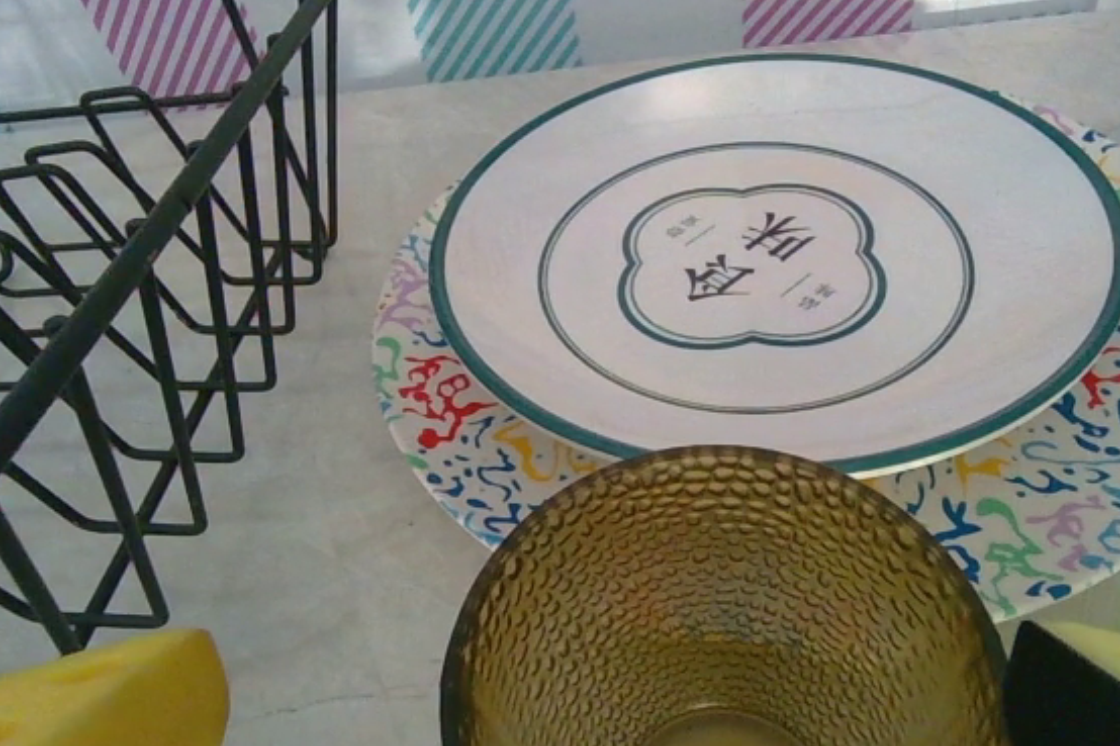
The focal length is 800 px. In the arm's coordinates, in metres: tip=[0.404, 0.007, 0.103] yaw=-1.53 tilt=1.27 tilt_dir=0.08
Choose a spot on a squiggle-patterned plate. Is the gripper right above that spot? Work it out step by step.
Squiggle-patterned plate: pixel (1098, 468)
Where the gripper would land: below the image
Gap right in the image: about 0.106 m
Gap up in the image: about 0.074 m
Image right, in the arm's axes = (cos(yaw), sin(yaw)) = (cos(-1.53), sin(-1.53)) = (0.041, -0.999)
Image up, in the arm's axes = (-sin(yaw), cos(yaw)) = (0.999, 0.041)
Move = gap right * image right + gap up * image up = 0.106 * (0.041, -0.999) + 0.074 * (0.999, 0.041) = (0.078, -0.103) m
New position = tip + move = (0.404, 0.007) + (0.078, -0.103) = (0.482, -0.096) m
Distance to move = sqrt(0.078^2 + (-0.103)^2) = 0.129 m
Lined up (within 0.02 m)? 0.129 >= 0.02, so no
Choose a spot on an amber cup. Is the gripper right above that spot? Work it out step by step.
Amber cup: pixel (724, 647)
Where the gripper would land: below the image
Gap right in the image: about 0.014 m
Gap up in the image: about 0.028 m
Image right, in the arm's axes = (cos(yaw), sin(yaw)) = (cos(-1.53), sin(-1.53)) = (0.041, -0.999)
Image up, in the arm's axes = (-sin(yaw), cos(yaw)) = (0.999, 0.041)
Move = gap right * image right + gap up * image up = 0.014 * (0.041, -0.999) + 0.028 * (0.999, 0.041) = (0.029, -0.013) m
New position = tip + move = (0.404, 0.007) + (0.029, -0.013) = (0.433, -0.006) m
Distance to move = sqrt(0.029^2 + (-0.013)^2) = 0.032 m
Lined up (within 0.02 m)? 0.032 >= 0.02, so no
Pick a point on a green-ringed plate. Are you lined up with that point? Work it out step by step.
Green-ringed plate: pixel (775, 265)
Where the gripper would land: below the image
Gap right in the image: about 0.044 m
Gap up in the image: about 0.159 m
Image right, in the arm's axes = (cos(yaw), sin(yaw)) = (cos(-1.53), sin(-1.53)) = (0.041, -0.999)
Image up, in the arm's axes = (-sin(yaw), cos(yaw)) = (0.999, 0.041)
Move = gap right * image right + gap up * image up = 0.044 * (0.041, -0.999) + 0.159 * (0.999, 0.041) = (0.161, -0.037) m
New position = tip + move = (0.404, 0.007) + (0.161, -0.037) = (0.565, -0.030) m
Distance to move = sqrt(0.161^2 + (-0.037)^2) = 0.165 m
Lined up (within 0.02 m)? 0.165 >= 0.02, so no
